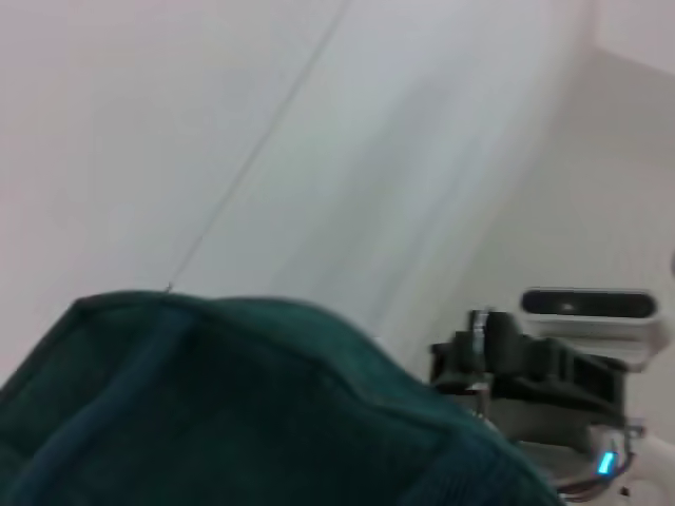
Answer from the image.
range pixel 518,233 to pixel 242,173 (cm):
102.6
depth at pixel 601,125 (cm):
153.1
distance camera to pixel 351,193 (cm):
87.2
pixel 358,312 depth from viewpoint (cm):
110.4
